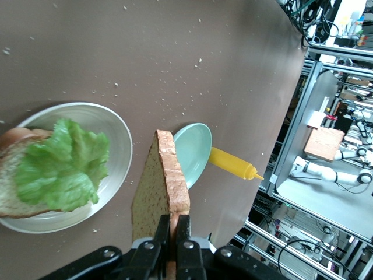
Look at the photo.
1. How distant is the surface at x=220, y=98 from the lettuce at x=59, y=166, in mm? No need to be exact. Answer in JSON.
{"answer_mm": 472}
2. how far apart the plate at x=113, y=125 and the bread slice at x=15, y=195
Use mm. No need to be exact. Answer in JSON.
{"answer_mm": 160}
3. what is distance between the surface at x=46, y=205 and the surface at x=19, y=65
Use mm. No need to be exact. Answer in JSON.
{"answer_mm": 181}
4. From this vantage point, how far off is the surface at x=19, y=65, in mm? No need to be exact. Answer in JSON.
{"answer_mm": 250}
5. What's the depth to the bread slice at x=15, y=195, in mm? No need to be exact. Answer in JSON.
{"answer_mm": 260}
